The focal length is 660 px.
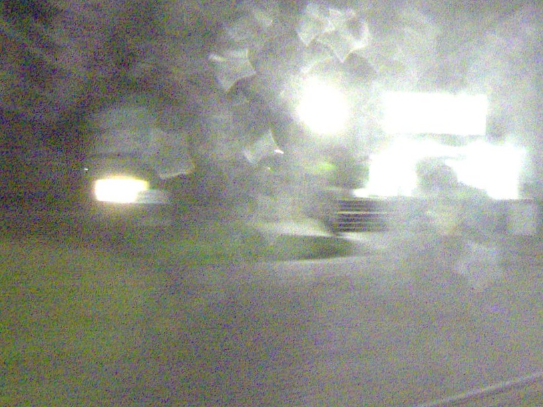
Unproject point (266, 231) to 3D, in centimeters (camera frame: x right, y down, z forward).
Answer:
(-9, 77, 1935)

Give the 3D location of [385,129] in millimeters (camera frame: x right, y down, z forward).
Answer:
(7974, -4995, 45989)

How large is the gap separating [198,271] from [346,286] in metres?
2.84

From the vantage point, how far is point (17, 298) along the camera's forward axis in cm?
505

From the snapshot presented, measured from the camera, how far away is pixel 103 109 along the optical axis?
14608mm

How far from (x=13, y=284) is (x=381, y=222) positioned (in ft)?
58.7

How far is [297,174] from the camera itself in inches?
1250

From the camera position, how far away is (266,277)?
33.8 feet

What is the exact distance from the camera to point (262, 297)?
28.9 feet

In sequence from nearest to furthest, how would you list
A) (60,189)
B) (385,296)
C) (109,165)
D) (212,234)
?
(385,296), (109,165), (212,234), (60,189)

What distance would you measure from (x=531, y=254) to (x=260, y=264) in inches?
224

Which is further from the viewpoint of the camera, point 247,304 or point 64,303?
point 247,304

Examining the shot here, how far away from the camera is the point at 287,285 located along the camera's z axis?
9.54 m

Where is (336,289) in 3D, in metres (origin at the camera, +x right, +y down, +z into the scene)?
(0.92, 1.15, 9.17)

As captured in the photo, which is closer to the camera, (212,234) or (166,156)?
(212,234)

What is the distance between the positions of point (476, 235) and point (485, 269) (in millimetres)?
8317

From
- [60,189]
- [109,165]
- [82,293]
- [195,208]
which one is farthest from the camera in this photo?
[195,208]

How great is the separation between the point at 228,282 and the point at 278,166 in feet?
89.4

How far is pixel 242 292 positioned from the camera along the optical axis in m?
9.08

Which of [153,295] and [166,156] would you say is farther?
[166,156]

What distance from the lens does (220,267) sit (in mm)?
11635

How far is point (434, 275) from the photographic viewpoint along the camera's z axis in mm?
10487

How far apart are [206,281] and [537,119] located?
93.6ft
